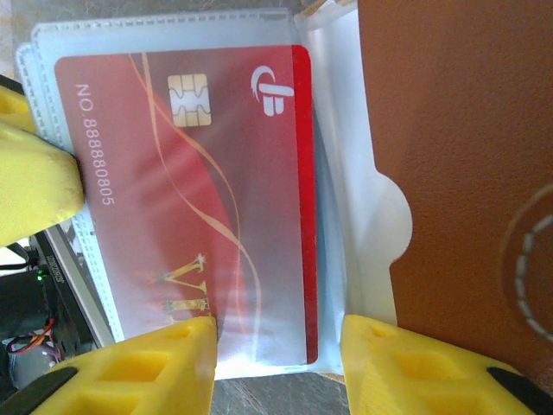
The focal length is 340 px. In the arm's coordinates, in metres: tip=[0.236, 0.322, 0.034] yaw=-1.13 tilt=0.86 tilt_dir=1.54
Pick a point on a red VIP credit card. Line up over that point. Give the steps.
Red VIP credit card: pixel (193, 140)
Where the gripper would land: (281, 331)
Error right in the image ≈ -0.002 m
Error up in the image ≈ 0.051 m
Image right, in the arm's axes = (cos(yaw), sin(yaw)) = (cos(-1.13), sin(-1.13)) = (0.427, -0.904)
Image up, in the arm's axes = (-sin(yaw), cos(yaw)) = (0.904, 0.427)
Move = error right × image right + error up × image up = -0.002 × (0.427, -0.904) + 0.051 × (0.904, 0.427) = (0.045, 0.024) m
New position = tip + move = (0.236, 0.322) + (0.045, 0.024) = (0.281, 0.346) m
Distance to move = √(0.045² + 0.024²) = 0.051 m
Lined up already (within 0.02 m)? 0.051 ≥ 0.02, so no
